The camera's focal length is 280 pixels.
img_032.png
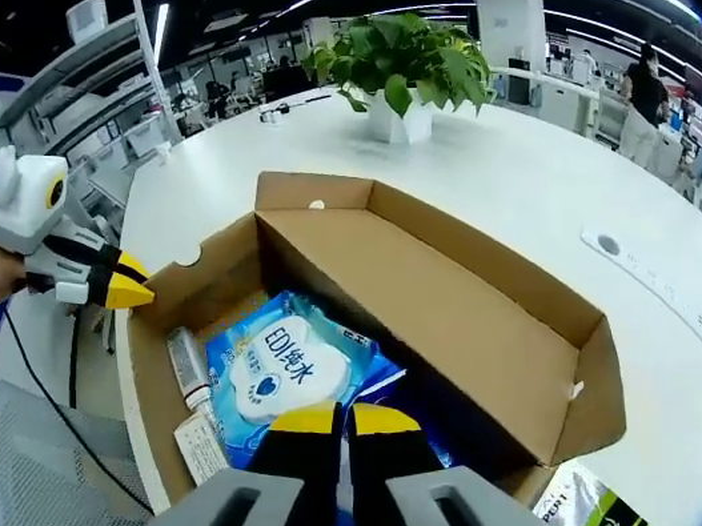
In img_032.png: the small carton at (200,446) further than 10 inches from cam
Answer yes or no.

No

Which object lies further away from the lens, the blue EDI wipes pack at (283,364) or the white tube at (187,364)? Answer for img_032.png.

The white tube

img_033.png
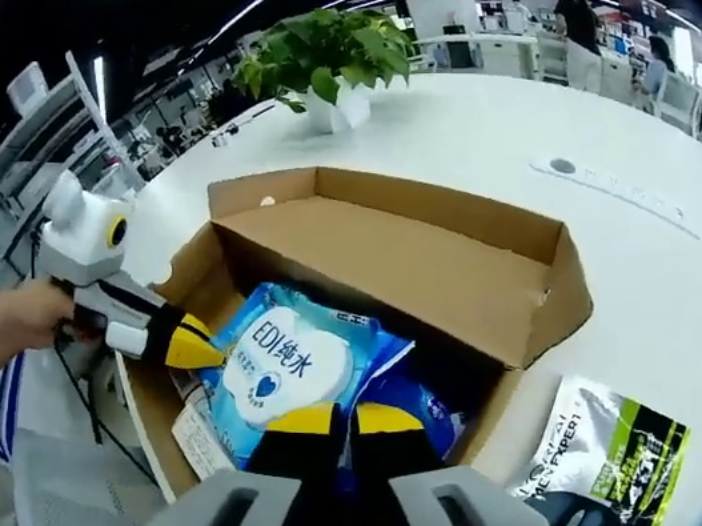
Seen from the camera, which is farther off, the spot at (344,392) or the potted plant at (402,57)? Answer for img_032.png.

The potted plant at (402,57)

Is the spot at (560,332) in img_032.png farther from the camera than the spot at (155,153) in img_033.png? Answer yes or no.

No

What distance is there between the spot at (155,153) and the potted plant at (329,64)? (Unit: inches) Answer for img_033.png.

209.8 inches

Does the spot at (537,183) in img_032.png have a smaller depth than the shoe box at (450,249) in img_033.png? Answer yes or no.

No

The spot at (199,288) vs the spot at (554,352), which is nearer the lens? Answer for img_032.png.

The spot at (554,352)

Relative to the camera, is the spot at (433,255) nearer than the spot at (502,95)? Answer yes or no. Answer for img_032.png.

Yes

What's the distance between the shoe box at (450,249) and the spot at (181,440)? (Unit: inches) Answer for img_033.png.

9.4 inches

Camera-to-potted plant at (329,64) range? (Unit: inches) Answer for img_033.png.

17.0 inches

